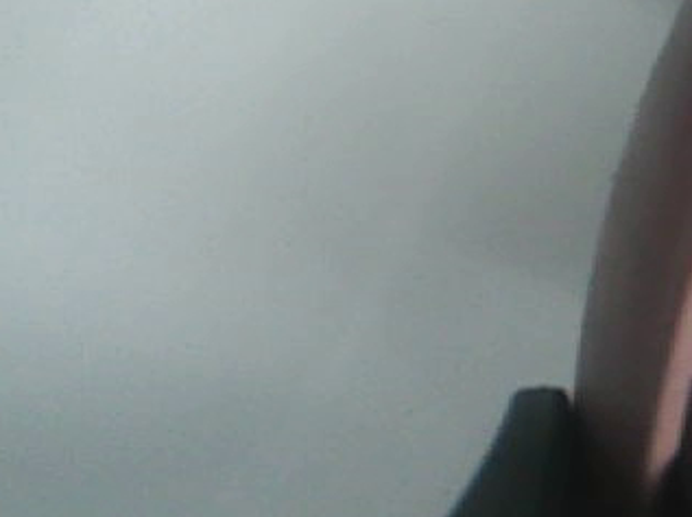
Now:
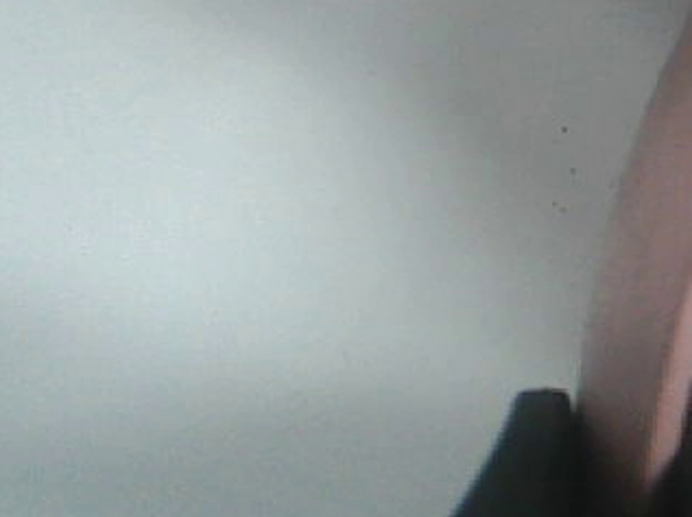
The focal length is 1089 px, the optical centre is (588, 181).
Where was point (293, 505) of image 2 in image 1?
[576, 300]
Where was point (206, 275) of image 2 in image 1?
[553, 127]
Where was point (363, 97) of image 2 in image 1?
[653, 13]
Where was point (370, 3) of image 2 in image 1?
out of view
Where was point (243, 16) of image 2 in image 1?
out of view
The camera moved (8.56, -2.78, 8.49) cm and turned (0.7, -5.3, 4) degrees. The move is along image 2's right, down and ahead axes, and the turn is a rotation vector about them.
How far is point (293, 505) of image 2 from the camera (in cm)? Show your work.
Same point in image 1: (576, 300)
Lens distortion: small
With the camera's turn undone = (576, 300) rotated by (-0.7, 5.3, -4) degrees = (686, 311)
Shift in x = 686 - 293 = 393 px
Pixels from centre = 686 - 588 = 98 px
Depth = (focal length × move right - pixels from centre × move ahead) / shift = (1089 × 8.56 - 98 × 8.49) / 393 = (9321.84 - 832.02) / 393 = 8489.82 / 393 = 21.6 cm
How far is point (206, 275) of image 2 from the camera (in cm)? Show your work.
Same point in image 1: (553, 127)
Lens distortion: small
With the camera's turn undone = (553, 127) rotated by (-0.7, 5.3, -4) degrees = (651, 139)
Shift in x = 651 - 206 = 445 px
Pixels from centre = 651 - 588 = 63 px
Depth = (focal length × move right - pixels from centre × move ahead) / shift = (1089 × 8.56 - 63 × 8.49) / 445 = (9321.84 - 534.87) / 445 = 8786.97 / 445 = 19.7 cm
